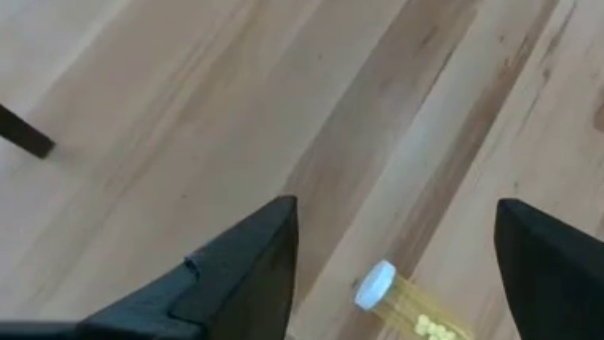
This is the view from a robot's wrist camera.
(1) How far away from the viewer does the spot at pixel (93, 71) sit? Use mm.
Solution: 298 mm.
(2) How far is the spot at pixel (532, 8) from where the picture was taken? Use mm.
Solution: 329 mm.
(3) How much is the distance from the spot at pixel (532, 8) to the spot at pixel (133, 209)? Use mm.
Solution: 279 mm.
